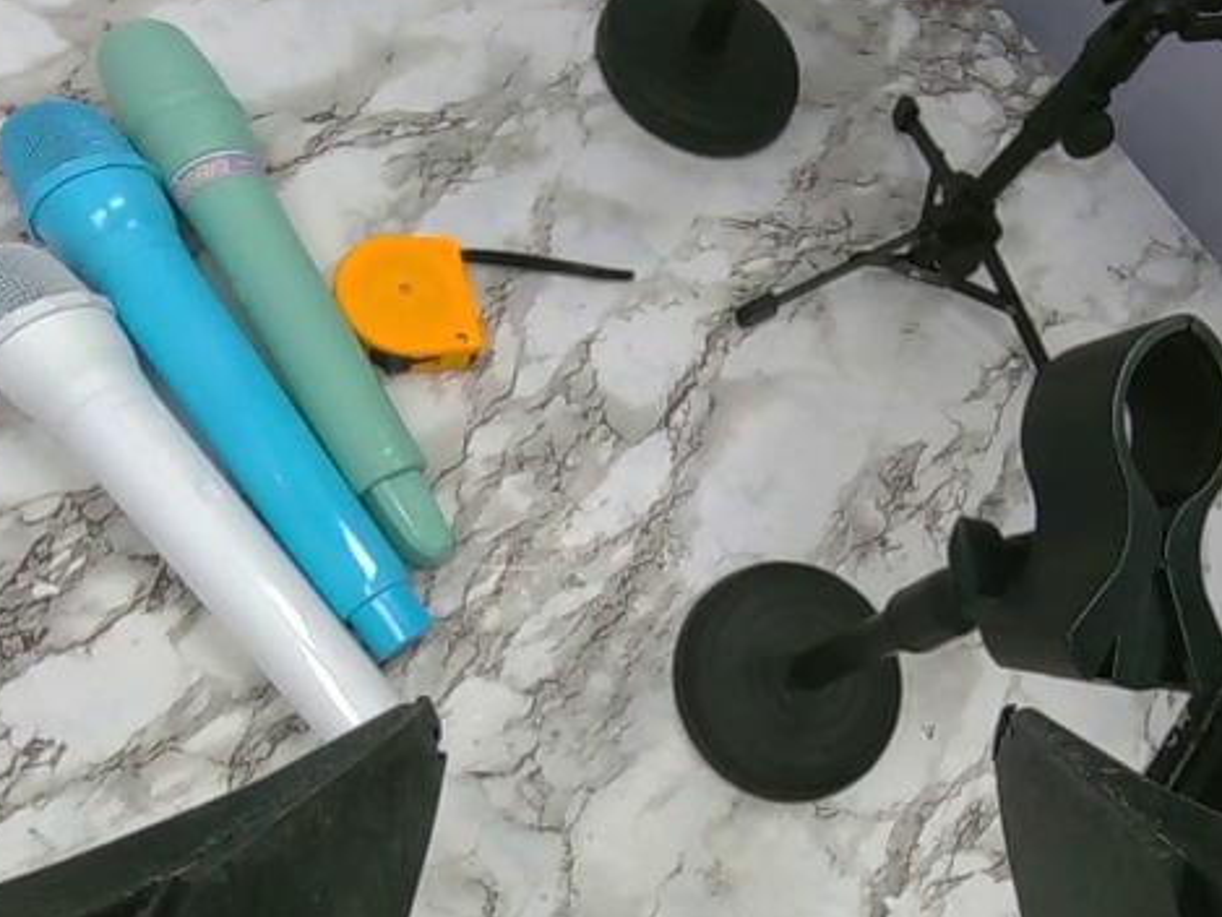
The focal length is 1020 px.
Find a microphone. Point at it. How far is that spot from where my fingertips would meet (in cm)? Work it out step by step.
Where the fingertips would meet: at (716, 735), depth ≈ 14.9 cm
Microphone: at (89, 196), depth ≈ 36.1 cm
Forward = object depth - fingertip depth = 36.1 - 14.9 = 21.2 cm
Right of the fingertips ≈ -23.4 cm
Down from the fingertips ≈ -16.5 cm
Straight-line distance = √(forward² + right² + down²) = √(21.2² + (-23.4)² + (-16.5)²) = 35.6 cm
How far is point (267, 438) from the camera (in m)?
0.374
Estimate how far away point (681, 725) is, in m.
0.445
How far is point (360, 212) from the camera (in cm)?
44.8
